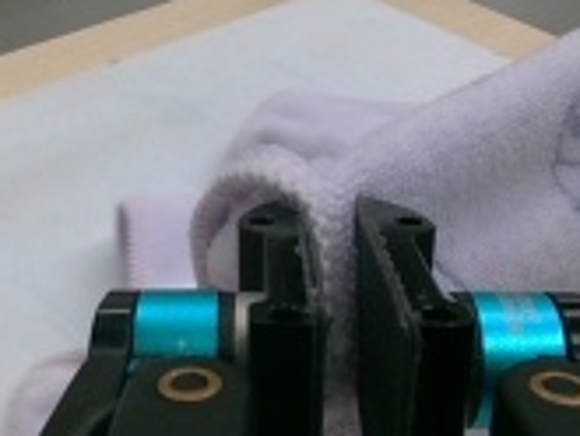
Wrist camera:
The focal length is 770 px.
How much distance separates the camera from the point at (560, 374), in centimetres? 7 cm
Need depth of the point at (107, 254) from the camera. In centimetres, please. 30 cm
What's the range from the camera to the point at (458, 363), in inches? 3 in
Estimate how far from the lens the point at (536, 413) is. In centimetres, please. 7 cm
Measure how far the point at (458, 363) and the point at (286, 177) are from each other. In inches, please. 2 in
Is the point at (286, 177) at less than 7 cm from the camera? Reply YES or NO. NO
